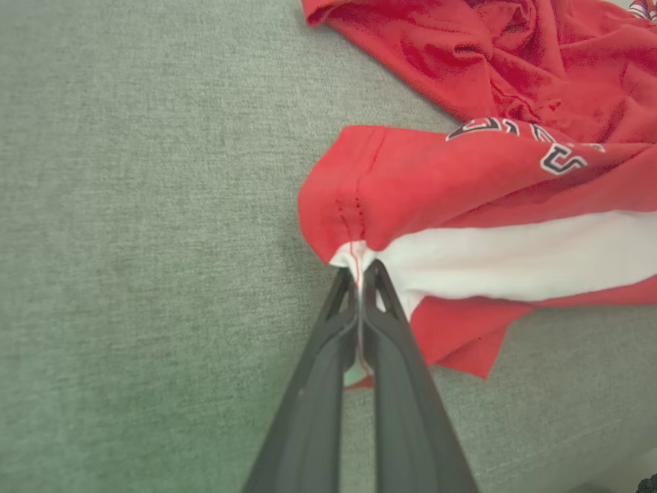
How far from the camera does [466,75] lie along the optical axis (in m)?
0.157

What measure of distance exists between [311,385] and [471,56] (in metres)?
0.165

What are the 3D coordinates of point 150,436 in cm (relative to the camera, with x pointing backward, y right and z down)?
(-9.6, -5.0, 5.3)

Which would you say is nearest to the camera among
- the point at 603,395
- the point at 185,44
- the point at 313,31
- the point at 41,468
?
the point at 41,468

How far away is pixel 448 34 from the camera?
156mm

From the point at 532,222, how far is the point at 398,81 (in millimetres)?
97

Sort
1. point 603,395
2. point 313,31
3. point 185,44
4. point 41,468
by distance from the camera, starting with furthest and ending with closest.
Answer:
point 313,31, point 185,44, point 603,395, point 41,468

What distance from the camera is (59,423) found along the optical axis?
3.65 inches

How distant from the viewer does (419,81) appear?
16.1 centimetres

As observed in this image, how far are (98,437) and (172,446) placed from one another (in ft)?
0.063

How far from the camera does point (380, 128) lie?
14.2 centimetres

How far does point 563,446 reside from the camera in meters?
0.119

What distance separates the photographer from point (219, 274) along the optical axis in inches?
4.40

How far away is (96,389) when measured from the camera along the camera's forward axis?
0.096 metres

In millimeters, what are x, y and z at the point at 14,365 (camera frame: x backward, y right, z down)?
(-93, -85, 33)

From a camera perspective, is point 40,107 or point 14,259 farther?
point 40,107

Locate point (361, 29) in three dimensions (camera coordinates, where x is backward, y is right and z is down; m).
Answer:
(-0.167, 0.017, -0.112)

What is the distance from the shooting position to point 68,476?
91 mm

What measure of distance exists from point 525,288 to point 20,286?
0.529 ft

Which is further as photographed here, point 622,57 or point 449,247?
point 622,57

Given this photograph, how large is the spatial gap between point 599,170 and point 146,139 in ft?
0.602

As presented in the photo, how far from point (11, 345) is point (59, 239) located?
0.106 feet

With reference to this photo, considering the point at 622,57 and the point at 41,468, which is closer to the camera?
the point at 41,468
